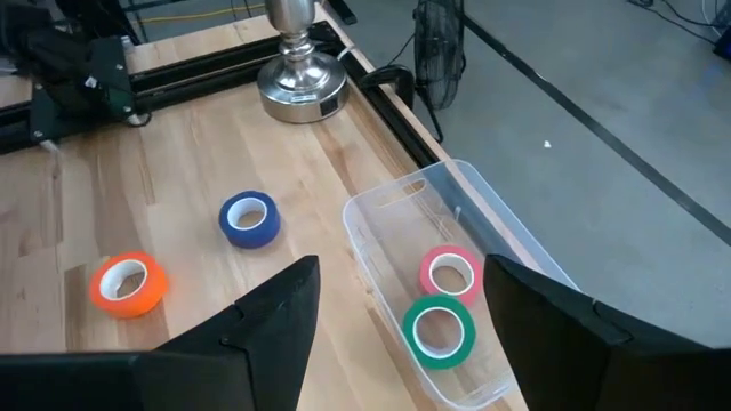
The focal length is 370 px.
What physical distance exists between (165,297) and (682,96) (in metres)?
2.461

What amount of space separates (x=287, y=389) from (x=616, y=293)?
1.488 m

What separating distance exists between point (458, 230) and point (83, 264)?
406 mm

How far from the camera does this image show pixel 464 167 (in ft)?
1.200

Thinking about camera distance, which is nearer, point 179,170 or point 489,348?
point 489,348

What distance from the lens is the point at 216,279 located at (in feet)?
1.251

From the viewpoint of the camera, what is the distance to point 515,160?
1.619 metres

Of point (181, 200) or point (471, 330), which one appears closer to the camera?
point (471, 330)

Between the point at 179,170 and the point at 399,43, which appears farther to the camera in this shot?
the point at 399,43

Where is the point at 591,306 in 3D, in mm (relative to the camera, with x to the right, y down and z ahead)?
(43, 20, 72)

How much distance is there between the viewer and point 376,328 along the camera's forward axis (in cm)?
35.2

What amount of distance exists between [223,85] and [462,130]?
1353mm

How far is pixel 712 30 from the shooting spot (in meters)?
2.273

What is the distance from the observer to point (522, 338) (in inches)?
3.33

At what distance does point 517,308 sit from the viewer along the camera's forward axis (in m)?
0.086

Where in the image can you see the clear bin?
[503,234]

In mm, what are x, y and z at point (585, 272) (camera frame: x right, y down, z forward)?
(760, 237, 1310)

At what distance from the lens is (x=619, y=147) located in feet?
5.480
